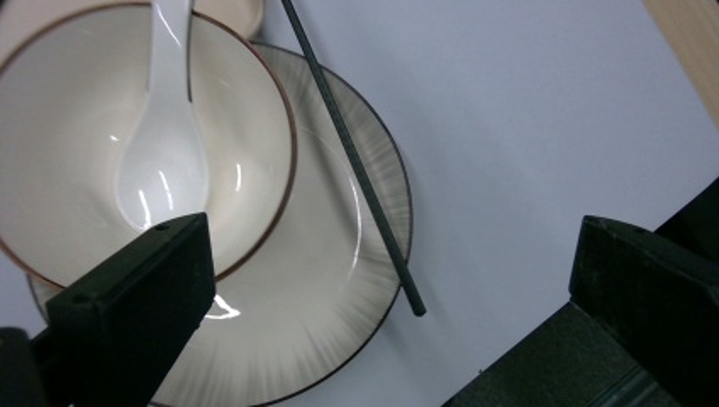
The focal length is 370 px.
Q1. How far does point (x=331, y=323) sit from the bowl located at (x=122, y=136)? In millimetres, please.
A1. 137 millimetres

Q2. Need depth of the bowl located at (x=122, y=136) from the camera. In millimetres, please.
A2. 172 millimetres

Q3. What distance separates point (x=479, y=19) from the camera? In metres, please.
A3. 0.246 metres

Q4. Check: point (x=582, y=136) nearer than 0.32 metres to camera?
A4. yes

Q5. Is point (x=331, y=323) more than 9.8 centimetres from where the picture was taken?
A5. yes

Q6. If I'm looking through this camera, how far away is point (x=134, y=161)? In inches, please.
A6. 6.8 inches

